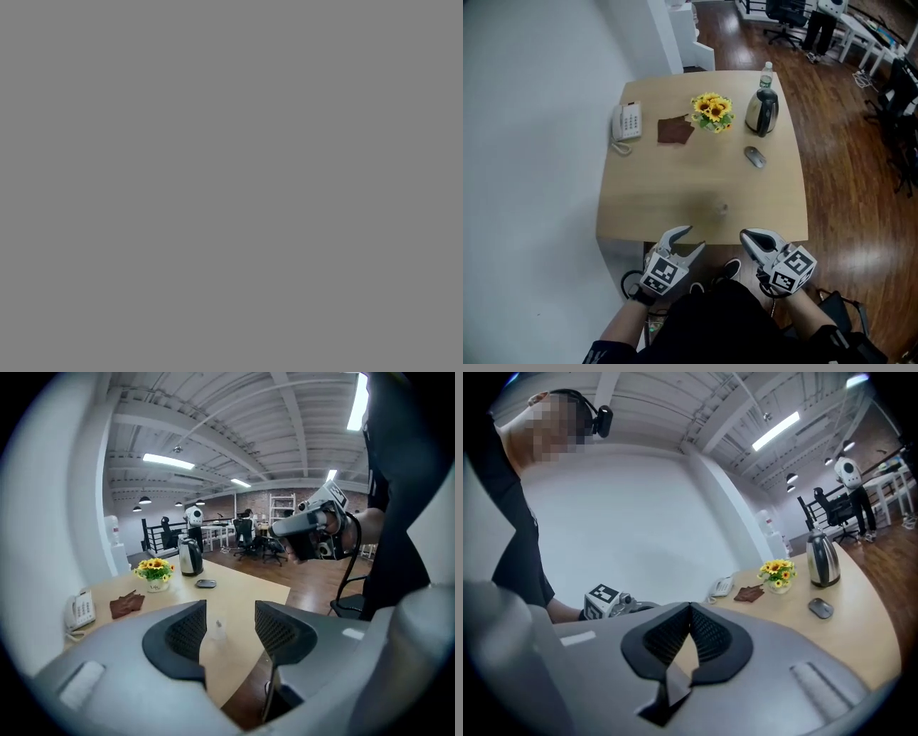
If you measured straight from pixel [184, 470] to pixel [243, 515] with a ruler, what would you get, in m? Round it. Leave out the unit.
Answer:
2.6
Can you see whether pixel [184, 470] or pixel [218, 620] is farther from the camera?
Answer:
pixel [184, 470]
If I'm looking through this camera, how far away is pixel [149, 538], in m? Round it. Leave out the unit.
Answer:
3.0
